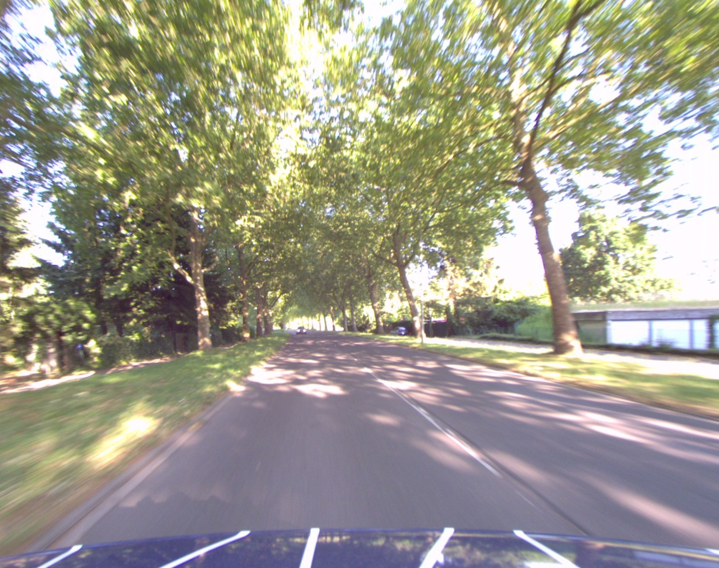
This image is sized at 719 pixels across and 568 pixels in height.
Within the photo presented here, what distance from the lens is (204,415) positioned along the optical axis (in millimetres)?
6745

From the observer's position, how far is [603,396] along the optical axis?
8105 mm

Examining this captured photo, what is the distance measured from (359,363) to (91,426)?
433 inches

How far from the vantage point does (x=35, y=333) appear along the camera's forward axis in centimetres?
1590

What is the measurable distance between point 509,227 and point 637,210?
53.1ft

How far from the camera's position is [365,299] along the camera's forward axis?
197 ft

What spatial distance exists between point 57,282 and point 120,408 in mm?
20788

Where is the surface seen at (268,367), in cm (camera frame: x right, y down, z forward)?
(-367, 333, 1514)

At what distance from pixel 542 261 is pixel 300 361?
9.98 meters

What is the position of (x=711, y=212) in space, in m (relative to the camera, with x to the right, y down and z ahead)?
(7.48, -1.45, 9.74)

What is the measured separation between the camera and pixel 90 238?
72.9 feet

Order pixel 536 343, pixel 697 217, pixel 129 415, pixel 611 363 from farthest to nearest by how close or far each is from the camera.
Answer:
pixel 536 343 → pixel 611 363 → pixel 697 217 → pixel 129 415

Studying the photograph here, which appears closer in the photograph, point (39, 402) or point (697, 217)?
point (39, 402)

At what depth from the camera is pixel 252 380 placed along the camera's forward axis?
11561 mm

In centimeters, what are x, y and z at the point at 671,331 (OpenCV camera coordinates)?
(2015, 336, 2823)

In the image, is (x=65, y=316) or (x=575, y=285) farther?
(x=575, y=285)

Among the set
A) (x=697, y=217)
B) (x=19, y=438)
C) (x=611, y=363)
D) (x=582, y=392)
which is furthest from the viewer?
(x=611, y=363)

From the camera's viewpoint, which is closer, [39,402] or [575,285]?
[39,402]

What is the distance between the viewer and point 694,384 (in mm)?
8898

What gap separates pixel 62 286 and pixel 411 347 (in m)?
23.2

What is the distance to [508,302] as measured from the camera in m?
42.5

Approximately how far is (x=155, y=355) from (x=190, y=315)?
149 inches

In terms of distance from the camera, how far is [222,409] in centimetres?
759
